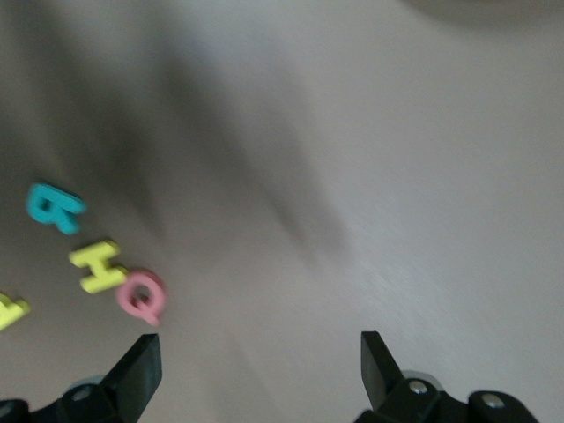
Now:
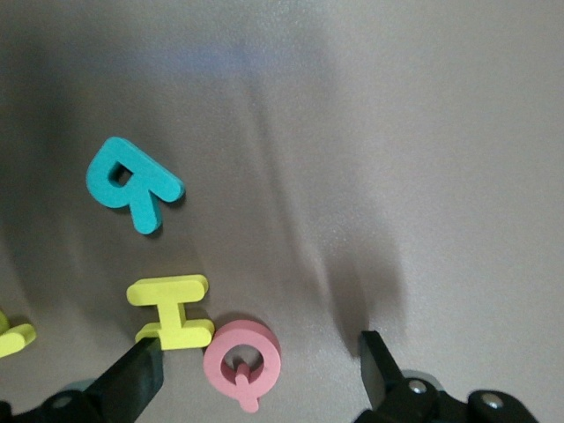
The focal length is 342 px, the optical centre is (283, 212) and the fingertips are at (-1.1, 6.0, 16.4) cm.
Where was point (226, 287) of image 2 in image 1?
[128, 249]
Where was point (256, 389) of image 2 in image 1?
[153, 311]
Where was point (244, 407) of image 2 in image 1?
[150, 322]
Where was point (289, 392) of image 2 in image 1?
[181, 313]
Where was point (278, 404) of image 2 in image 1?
[173, 320]
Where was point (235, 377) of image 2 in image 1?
[137, 304]
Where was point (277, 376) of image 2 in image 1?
[163, 302]
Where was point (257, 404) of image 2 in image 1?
[158, 320]
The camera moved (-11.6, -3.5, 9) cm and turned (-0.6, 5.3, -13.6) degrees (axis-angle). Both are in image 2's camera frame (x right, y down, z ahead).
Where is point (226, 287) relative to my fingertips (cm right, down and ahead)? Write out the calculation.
Same point in image 1: (128, 249)
Lens distortion: small
Without the rotation = (128, 249) rotated by (0.6, -5.3, 13.6) degrees = (84, 204)
Shift in x = 84 − 226 = -142 px
Pixels from centre = 84 − 283 = -199 px
Depth = (focal length × move right − pixels from centre × move ahead) ÷ shift = (342 × (-11.6) − (-199) × 9) ÷ (-142) = (-3967.2 − (-1791)) ÷ (-142) = -2176.2 ÷ (-142) = 15.3 cm
Right of the camera = (x − centre x) × depth ÷ focal length = (226 − 283) × 15.3 ÷ 342 = -2.6 cm
Down from the camera = (y − centre y) × depth ÷ focal length = (287 − 212) × 15.3 ÷ 342 = 3.4 cm
From the fingertips = (right, down, depth) − fingertips = (-2.6, 3.4, 15.3) − (-1.1, 6.0, 16.4) = (-1.5, -2.6, -1.1) cm
Between the fingers? no
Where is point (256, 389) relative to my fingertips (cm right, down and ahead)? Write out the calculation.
Same point in image 1: (153, 311)
Lens distortion: small
Without the rotation = (153, 311) rotated by (0.6, -5.3, 13.6) degrees = (96, 273)
Shift in x = 96 − 256 = -160 px
Pixels from centre = 96 − 283 = -187 px
Depth = (focal length × move right − pixels from centre × move ahead) ÷ shift = (342 × (-11.6) − (-187) × 9) ÷ (-160) = (-3967.2 − (-1683)) ÷ (-160) = -2284.2 ÷ (-160) = 14.3 cm
Right of the camera = (x − centre x) × depth ÷ focal length = (256 − 283) × 14.3 ÷ 342 = -1.1 cm
Down from the camera = (y − centre y) × depth ÷ focal length = (389 − 212) × 14.3 ÷ 342 = 7.4 cm
From the fingertips = (right, down, depth) − fingertips = (-1.1, 7.4, 14.3) − (-1.1, 6.0, 16.4) = (0.0, 1.4, -2.1) cm
Between the fingers? maybe
